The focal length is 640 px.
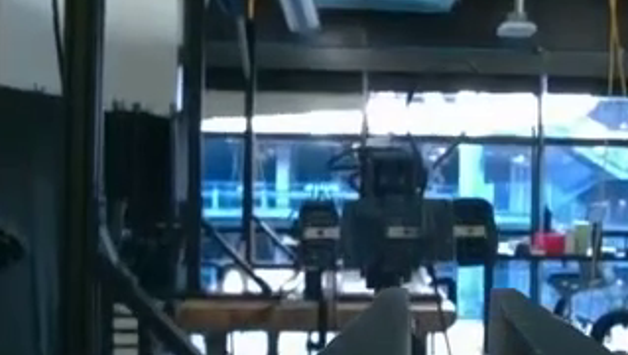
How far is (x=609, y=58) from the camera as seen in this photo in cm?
459.8

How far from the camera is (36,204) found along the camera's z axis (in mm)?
3811

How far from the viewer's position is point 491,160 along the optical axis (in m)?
4.587

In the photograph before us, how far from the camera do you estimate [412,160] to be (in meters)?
0.639

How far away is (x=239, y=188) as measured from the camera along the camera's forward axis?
4.448m

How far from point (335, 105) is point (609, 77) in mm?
2045

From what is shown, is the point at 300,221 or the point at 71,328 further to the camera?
the point at 71,328

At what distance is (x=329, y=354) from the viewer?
0.079 m

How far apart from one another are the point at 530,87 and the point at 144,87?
8.783ft

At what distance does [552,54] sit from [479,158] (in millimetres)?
962

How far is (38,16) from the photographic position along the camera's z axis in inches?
162.67

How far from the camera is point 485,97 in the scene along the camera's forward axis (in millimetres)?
4660

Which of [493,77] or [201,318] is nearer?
[201,318]

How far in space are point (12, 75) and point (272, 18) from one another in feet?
5.817

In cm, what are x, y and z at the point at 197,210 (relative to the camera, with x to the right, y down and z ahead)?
(-43.6, 12.8, 254.1)

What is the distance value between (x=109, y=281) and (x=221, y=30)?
3900 millimetres

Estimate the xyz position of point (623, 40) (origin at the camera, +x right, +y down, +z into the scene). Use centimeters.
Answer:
(231.6, -103.4, 460.9)

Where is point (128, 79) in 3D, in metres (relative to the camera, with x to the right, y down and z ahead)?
(-1.131, -0.599, 4.214)

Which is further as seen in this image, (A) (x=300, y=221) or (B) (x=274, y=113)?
(B) (x=274, y=113)

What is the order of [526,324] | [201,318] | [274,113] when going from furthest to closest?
[274,113] → [201,318] → [526,324]

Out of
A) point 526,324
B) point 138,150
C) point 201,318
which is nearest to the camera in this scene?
point 526,324

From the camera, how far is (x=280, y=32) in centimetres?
483.9

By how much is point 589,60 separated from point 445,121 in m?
1.175
